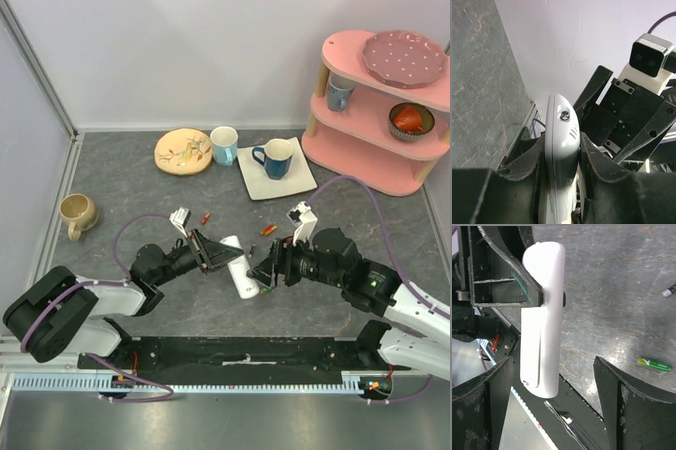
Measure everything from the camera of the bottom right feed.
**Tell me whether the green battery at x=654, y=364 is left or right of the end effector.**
Right

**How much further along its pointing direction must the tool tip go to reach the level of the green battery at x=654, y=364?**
54 millimeters

